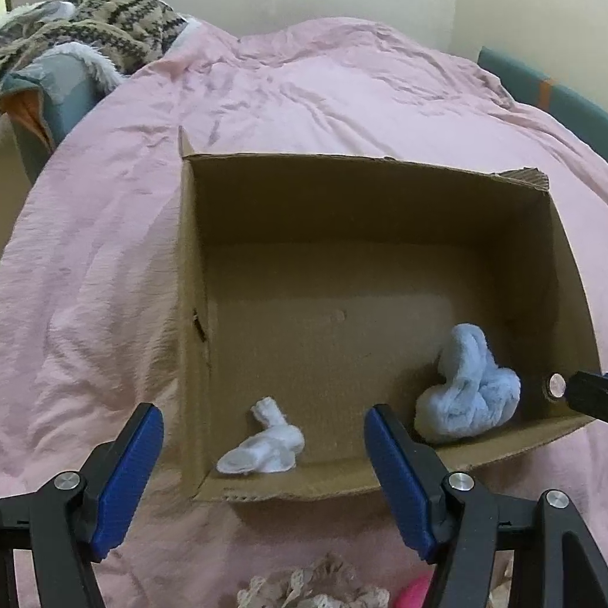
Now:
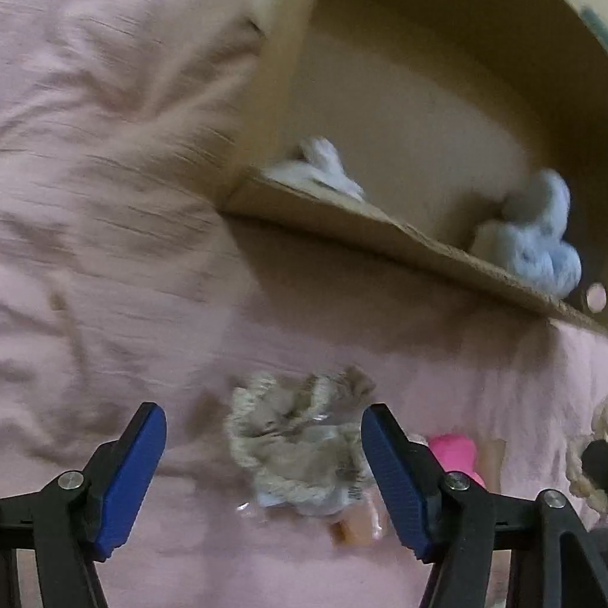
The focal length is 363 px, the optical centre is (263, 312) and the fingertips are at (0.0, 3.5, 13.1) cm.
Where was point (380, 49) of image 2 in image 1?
[286, 289]
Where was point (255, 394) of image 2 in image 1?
[252, 591]
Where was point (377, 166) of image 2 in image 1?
[313, 399]
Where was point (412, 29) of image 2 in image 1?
[309, 252]
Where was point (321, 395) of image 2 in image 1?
[298, 582]
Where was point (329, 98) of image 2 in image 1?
[258, 360]
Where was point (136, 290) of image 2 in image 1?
[162, 543]
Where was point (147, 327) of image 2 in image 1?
[175, 563]
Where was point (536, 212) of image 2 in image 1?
[453, 373]
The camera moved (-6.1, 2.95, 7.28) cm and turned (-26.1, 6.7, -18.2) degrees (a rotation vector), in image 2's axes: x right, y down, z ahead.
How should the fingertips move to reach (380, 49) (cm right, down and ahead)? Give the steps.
Match in image 1: (286, 289)
Lens distortion: too large to triangulate
Depth by eye ≈ 17.3 cm
Right of the camera ≈ 7.2 cm
Down from the camera ≈ -16.4 cm
From the fingertips = (right, down, depth) − fingertips = (7.2, -16.4, 17.3) − (0.0, 3.5, 13.1) = (7.2, -19.9, 4.2) cm
Between the fingers? no
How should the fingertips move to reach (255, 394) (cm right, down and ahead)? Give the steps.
Match in image 1: (252, 591)
Lens distortion: too large to triangulate
Depth by eye ≈ 13.6 cm
Right of the camera = (x − centre x) × depth / focal length = (255 − 263) × 13.6 / 363 = -0.3 cm
Down from the camera = (y − centre y) × depth / focal length = (394 − 312) × 13.6 / 363 = 3.1 cm
From the fingertips = (right, down, depth) − fingertips = (-0.3, 3.1, 13.6) − (0.0, 3.5, 13.1) = (-0.3, -0.4, 0.5) cm
Between the fingers? maybe
